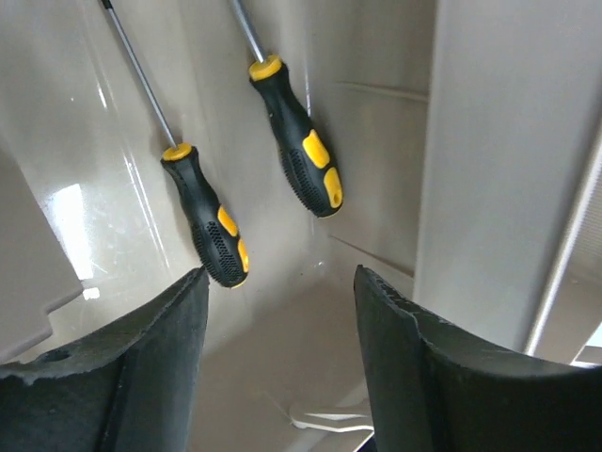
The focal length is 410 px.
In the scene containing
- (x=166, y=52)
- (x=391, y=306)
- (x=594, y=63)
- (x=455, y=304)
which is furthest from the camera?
(x=166, y=52)

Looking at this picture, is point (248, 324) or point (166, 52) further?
point (248, 324)

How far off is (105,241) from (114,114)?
6.0 cm

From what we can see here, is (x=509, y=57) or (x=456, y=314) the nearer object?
(x=509, y=57)

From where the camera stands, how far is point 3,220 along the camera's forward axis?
4.68 inches

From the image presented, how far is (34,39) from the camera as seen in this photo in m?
0.146

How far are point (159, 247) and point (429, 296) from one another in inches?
5.40

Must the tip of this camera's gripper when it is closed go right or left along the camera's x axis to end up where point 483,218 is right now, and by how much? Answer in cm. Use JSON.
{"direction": "right", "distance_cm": 5.9}

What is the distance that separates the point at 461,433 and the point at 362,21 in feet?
0.622

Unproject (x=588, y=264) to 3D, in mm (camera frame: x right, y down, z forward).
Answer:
(183, 24, 263)

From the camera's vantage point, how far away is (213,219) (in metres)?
0.204

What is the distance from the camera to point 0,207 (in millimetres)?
127

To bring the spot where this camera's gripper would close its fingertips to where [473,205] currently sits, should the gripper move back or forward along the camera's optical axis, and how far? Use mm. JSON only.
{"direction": "back", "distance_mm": 31}

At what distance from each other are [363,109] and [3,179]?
0.168 meters

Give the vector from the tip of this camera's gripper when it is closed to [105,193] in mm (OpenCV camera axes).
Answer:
(-83, -34, 35)

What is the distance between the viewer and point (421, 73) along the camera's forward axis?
189 millimetres

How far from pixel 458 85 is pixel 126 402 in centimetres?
10.4

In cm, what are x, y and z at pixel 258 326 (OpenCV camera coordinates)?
(-2.9, 6.8, 27.4)

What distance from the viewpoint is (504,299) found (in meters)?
0.124

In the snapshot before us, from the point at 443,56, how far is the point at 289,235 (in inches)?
7.00

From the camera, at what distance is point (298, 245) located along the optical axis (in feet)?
0.915

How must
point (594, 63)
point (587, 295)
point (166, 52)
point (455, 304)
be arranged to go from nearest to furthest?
point (594, 63) → point (455, 304) → point (166, 52) → point (587, 295)

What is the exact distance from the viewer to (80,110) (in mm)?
165

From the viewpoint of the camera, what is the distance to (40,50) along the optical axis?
0.149 m

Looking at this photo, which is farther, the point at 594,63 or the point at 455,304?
the point at 455,304

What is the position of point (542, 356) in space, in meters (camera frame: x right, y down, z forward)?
(0.130, 0.070, 0.222)

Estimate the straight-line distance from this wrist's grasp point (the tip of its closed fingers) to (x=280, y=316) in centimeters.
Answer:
13.9
